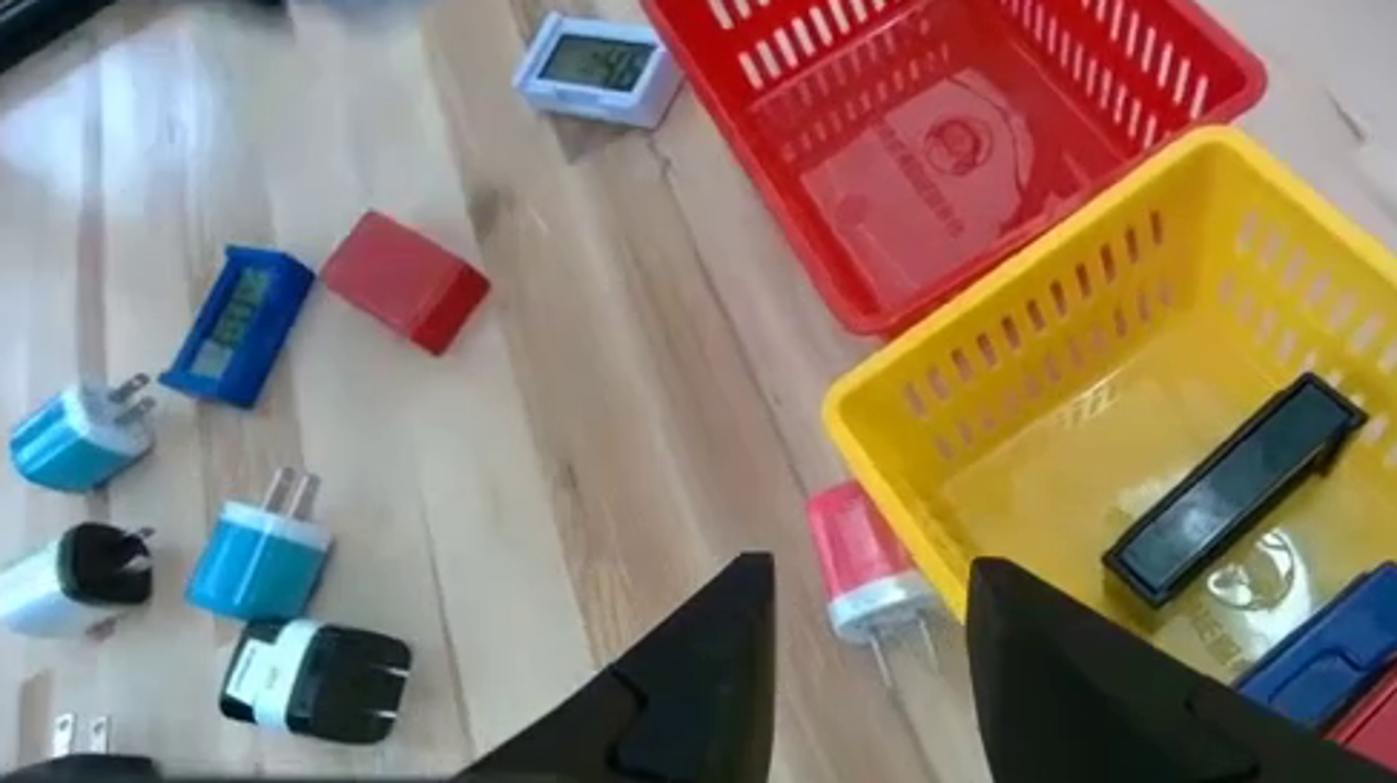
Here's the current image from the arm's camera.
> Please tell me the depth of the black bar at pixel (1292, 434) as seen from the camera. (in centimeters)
20.4 cm
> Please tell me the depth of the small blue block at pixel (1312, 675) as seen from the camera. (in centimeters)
18.3 cm
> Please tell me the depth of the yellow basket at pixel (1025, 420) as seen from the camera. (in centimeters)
25.2 cm
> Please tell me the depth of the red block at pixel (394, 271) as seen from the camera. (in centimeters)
33.9 cm
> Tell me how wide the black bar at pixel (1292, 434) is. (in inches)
0.6 in
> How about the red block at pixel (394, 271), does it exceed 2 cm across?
yes
